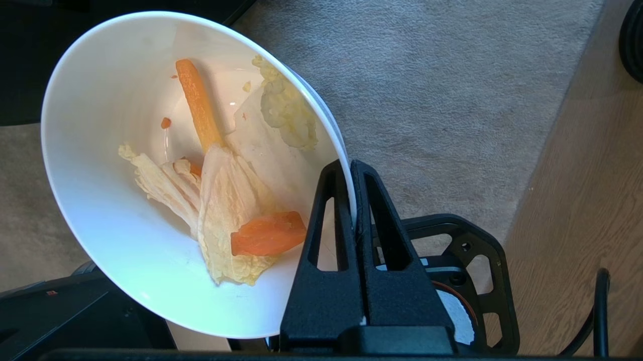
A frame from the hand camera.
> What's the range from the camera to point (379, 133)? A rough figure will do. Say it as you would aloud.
Seventy-four centimetres.
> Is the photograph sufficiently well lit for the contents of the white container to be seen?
Yes, the lighting is sufficient to show the contents clearly.
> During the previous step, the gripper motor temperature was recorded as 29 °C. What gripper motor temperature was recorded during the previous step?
The recorded gripper motor temperature was 29 °C.
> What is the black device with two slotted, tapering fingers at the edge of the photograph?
A gripper
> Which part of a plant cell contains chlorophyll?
Chlorophyll is contained in the chloroplasts of a plant cell.
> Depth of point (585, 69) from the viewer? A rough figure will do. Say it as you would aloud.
Sixty-four centimetres.
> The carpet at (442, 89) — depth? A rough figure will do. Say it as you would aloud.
Sixty-nine centimetres.
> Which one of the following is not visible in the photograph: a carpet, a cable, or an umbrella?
Umbrella
